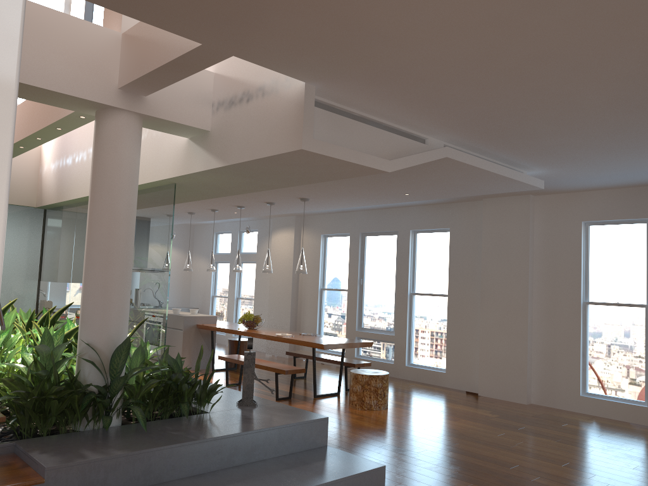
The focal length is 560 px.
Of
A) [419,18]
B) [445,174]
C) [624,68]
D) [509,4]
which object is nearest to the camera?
[509,4]

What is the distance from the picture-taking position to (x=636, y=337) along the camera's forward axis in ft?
21.3

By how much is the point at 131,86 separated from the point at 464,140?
273 cm

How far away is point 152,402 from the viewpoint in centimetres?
406

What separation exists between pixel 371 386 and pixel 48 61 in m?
4.59

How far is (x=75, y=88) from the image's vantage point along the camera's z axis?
12.2 feet

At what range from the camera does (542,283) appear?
7265 mm

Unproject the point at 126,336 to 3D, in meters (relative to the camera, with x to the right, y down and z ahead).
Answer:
(-1.41, 0.67, 4.02)

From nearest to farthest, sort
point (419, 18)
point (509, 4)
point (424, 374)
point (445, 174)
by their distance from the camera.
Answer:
point (509, 4) → point (419, 18) → point (445, 174) → point (424, 374)

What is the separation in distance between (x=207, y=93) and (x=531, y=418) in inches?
195

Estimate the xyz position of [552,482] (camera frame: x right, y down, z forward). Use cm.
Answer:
(172, 180, 422)

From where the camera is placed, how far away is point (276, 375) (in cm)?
671

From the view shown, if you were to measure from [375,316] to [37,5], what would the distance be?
695 centimetres

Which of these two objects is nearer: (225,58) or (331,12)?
(331,12)

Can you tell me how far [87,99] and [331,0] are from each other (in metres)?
2.03

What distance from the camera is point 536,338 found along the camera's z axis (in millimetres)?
7258

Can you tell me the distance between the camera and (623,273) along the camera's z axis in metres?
6.68

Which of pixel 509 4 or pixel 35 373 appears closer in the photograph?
pixel 509 4

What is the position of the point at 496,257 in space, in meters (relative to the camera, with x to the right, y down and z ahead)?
(2.34, 0.19, 7.63)

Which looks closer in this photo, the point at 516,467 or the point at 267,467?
the point at 267,467

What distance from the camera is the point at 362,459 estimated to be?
13.4 feet

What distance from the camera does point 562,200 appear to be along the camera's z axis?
282 inches

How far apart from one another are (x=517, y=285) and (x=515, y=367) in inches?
42.1
